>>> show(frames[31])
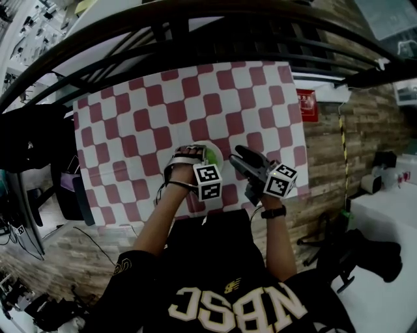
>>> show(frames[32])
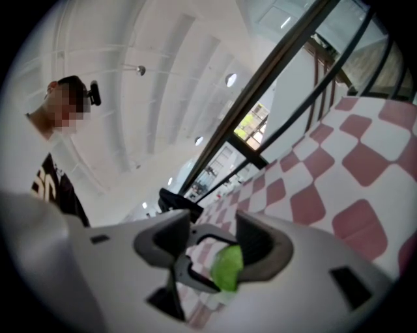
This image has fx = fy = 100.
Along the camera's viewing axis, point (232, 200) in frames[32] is 45.1 centimetres out.
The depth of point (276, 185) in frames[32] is 25.6 centimetres.
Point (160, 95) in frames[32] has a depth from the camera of 266.9 centimetres.
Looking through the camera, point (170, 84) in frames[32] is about 260.9 centimetres away.
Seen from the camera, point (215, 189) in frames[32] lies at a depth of 78.8 centimetres.
